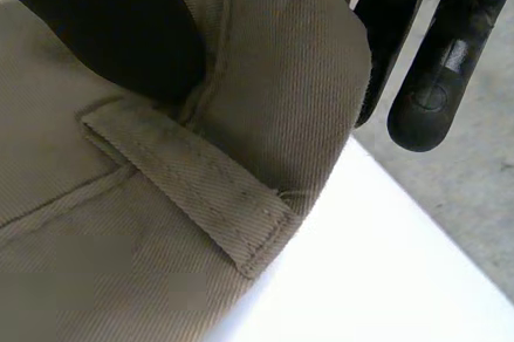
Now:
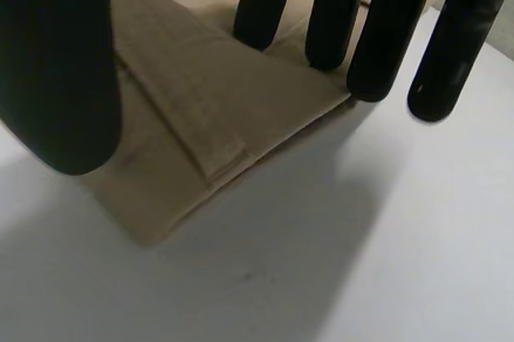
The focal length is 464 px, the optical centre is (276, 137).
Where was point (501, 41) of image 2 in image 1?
[412, 185]
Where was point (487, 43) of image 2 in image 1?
[398, 183]
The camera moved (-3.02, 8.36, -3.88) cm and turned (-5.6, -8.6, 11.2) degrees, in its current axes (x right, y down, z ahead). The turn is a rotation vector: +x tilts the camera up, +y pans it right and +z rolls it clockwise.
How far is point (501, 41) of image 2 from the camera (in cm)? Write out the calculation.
In image 1: (412, 185)
Lens distortion: small
Without the rotation = (412, 185) rotated by (5.6, 8.6, -11.2) degrees = (494, 105)
Parallax in y = 105 − 41 = 64 px
Pixels from centre = 105 − 137 = -32 px
Depth = (focal length × move down − pixels from centre × move ahead) ÷ parallax = (464 × 8.36 − (-32) × (-3.88)) ÷ 64 = (3879.04 − 124.16) ÷ 64 = 3754.88 ÷ 64 = 58.7 cm
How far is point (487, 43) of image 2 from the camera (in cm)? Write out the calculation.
In image 1: (398, 183)
Lens distortion: small
Without the rotation = (398, 183) rotated by (5.6, 8.6, -11.2) degrees = (478, 106)
Parallax in y = 106 − 43 = 63 px
Pixels from centre = 106 − 137 = -31 px
Depth = (focal length × move down − pixels from centre × move ahead) ÷ parallax = (464 × 8.36 − (-31) × (-3.88)) ÷ 63 = (3879.04 − 120.28) ÷ 63 = 3758.76 ÷ 63 = 59.7 cm
